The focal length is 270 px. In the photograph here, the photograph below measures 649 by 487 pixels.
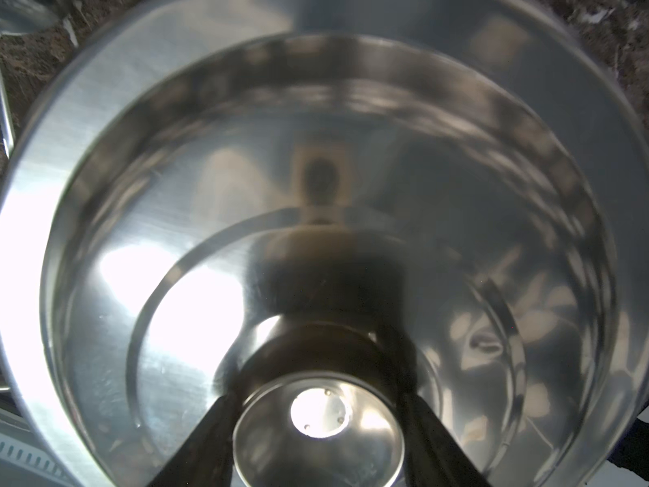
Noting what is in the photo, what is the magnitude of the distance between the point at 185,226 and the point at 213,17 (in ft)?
0.174

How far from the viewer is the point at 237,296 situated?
0.088m

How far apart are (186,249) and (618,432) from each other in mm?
162

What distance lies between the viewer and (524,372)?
97 millimetres

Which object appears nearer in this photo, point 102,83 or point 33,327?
point 102,83

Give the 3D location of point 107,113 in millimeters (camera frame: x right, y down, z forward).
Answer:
(-62, -34, 76)

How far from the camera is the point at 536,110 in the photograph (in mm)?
80

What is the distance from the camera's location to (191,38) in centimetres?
7.1

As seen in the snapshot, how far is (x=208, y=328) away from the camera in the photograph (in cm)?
9.1

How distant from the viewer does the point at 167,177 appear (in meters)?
0.081

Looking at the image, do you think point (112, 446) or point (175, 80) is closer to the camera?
point (175, 80)

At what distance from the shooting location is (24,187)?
80mm

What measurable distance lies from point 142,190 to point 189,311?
39 millimetres

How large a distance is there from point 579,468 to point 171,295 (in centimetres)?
15.8

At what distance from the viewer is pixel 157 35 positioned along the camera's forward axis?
7.0 cm

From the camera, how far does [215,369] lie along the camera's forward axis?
0.304 ft

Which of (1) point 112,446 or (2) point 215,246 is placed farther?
(1) point 112,446

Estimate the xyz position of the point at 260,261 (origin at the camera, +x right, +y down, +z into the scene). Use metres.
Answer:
(-0.020, 0.005, 0.085)

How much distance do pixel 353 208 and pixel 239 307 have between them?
0.048m

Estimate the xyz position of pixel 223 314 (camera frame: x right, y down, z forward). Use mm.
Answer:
(-34, 22, 90)

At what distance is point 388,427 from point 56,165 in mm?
118
